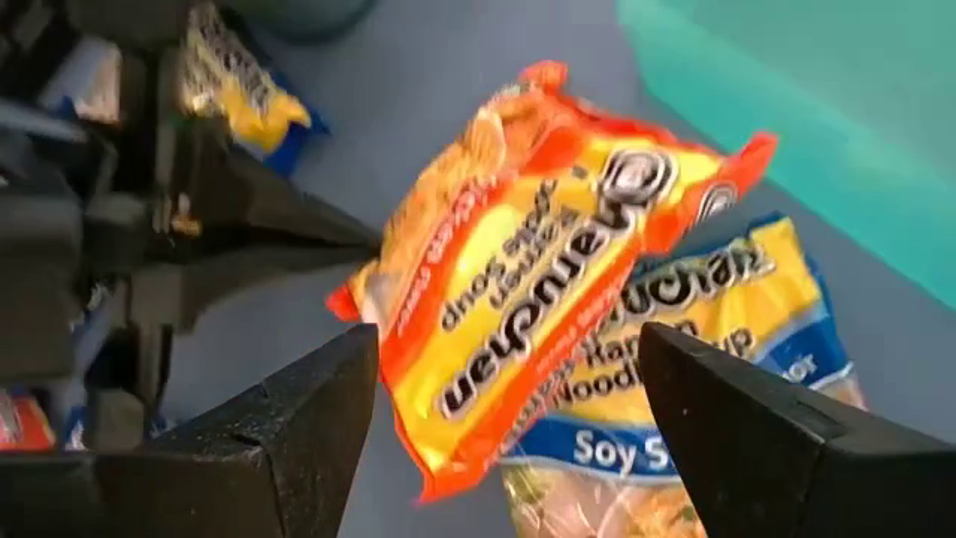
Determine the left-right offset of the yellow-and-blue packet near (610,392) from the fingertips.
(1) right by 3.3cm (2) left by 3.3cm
1
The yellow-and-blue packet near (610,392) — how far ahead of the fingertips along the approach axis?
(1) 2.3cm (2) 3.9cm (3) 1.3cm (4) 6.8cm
2
